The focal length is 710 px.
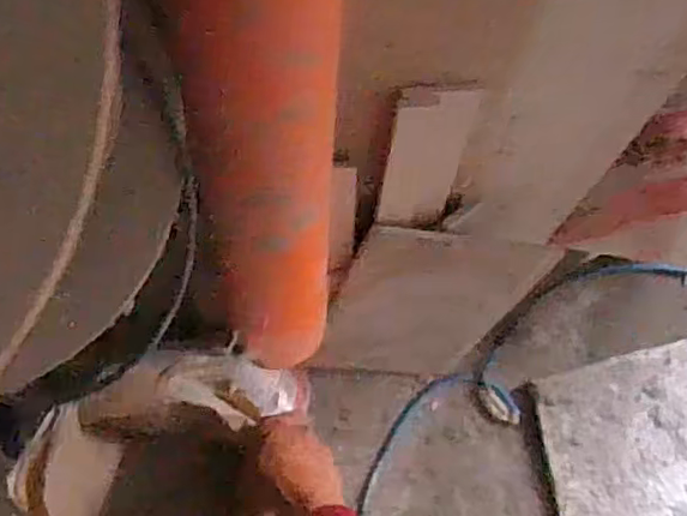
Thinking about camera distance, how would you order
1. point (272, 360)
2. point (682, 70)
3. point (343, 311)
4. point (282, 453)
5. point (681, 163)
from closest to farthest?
point (282, 453) → point (682, 70) → point (681, 163) → point (272, 360) → point (343, 311)

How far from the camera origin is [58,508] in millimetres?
550

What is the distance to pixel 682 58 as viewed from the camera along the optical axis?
23.35 inches

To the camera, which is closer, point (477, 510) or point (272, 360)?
point (272, 360)

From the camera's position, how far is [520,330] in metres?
1.005

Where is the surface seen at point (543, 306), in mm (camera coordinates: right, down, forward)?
(277, 67, 989)

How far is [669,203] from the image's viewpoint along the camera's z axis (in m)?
0.753

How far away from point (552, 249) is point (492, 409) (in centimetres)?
27.0

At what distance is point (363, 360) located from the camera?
986 millimetres

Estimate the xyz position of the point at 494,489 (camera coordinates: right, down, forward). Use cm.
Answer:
(21.7, 33.1, 102.3)

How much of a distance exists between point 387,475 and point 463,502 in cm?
11.4

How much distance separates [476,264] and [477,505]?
0.357 metres

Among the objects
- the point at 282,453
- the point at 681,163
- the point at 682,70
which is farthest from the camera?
the point at 681,163

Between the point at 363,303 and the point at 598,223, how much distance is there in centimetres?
31.3

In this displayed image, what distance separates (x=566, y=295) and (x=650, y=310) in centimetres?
16.3

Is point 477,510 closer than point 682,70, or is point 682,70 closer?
point 682,70

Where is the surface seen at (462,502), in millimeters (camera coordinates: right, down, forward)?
(169, 346, 1013)

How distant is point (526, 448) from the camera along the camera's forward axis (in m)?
1.024

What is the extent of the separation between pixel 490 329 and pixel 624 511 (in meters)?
0.341

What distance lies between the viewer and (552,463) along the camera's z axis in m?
1.023

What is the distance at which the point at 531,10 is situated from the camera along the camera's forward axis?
51.7 cm

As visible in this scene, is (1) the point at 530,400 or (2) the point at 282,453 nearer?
(2) the point at 282,453

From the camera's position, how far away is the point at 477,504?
1017 millimetres
